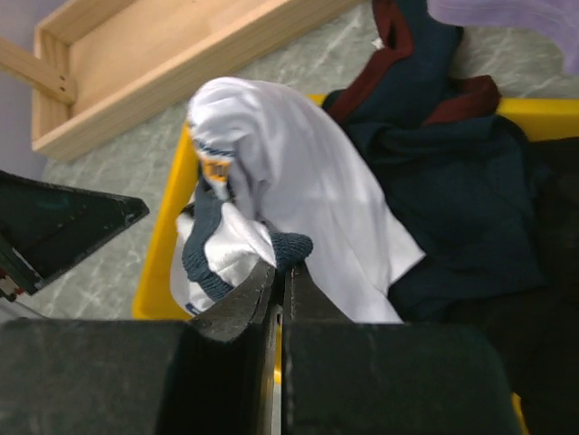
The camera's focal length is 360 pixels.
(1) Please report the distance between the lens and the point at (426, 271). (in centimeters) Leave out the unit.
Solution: 25.9
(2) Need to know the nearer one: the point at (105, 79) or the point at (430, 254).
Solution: point at (430, 254)
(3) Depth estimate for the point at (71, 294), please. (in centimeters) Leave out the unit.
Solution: 48.7
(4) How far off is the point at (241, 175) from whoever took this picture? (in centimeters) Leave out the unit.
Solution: 18.9
